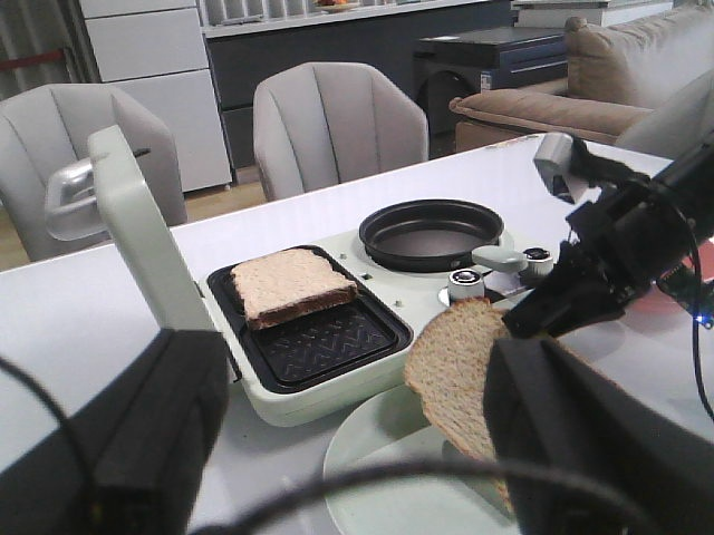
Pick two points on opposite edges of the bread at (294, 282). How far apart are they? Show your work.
Real size ≈ 9.5 cm
Endpoints: (241, 299), (332, 270)
Apparent size = √((332 − 241)² + (299 − 270)²) = 96 px
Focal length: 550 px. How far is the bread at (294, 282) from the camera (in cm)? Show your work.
Distance from the camera = focal length × real size / apparent size = 550 × 9.5 / 96 = 54.4 cm
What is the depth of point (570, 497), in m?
0.075
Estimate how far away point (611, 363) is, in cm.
50.6
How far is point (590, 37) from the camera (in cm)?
193.5
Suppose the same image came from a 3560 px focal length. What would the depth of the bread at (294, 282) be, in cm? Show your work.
Distance from the camera = focal length × real size / apparent size = 3560 × 9.5 / 96 = 352.3 cm
